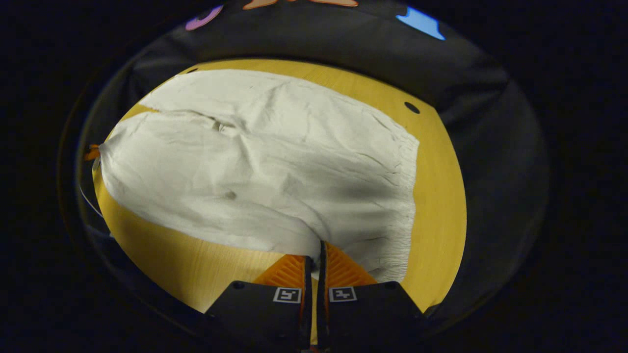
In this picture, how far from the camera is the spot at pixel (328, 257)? 4.3 in
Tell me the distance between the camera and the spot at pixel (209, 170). 6.0 in
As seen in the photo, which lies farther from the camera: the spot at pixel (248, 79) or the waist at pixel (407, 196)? The spot at pixel (248, 79)
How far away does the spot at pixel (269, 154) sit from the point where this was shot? 7.0 in
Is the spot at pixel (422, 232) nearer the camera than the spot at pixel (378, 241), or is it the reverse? The spot at pixel (378, 241)
